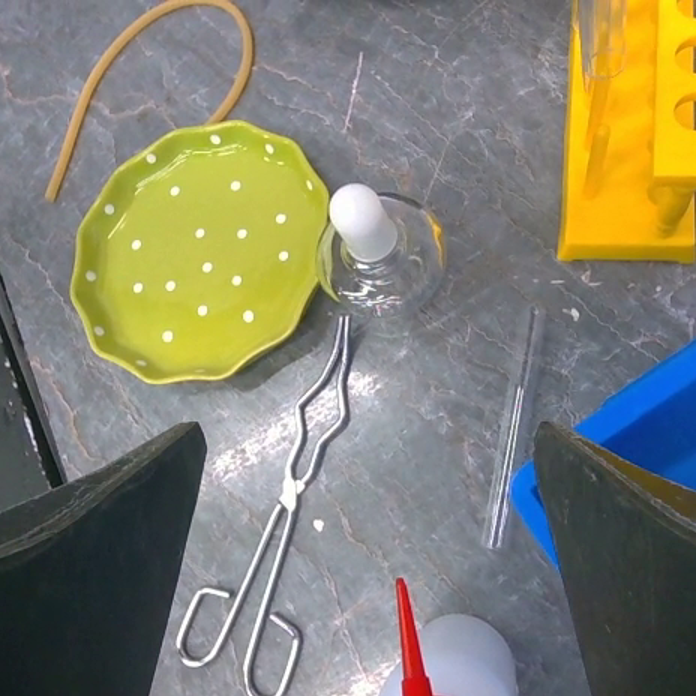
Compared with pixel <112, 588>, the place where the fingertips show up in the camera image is higher.
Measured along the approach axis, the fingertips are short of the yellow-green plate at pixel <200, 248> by 25.2 cm.
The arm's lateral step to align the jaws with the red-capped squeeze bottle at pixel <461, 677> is 3.6 cm to the right.
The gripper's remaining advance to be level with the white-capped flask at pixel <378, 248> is 16.8 cm.
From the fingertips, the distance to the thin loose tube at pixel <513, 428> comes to 21.9 cm.
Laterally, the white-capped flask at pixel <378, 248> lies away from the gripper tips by 0.5 cm to the right.
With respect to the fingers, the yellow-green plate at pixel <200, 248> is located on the left.
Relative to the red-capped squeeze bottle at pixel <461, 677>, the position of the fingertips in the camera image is higher.
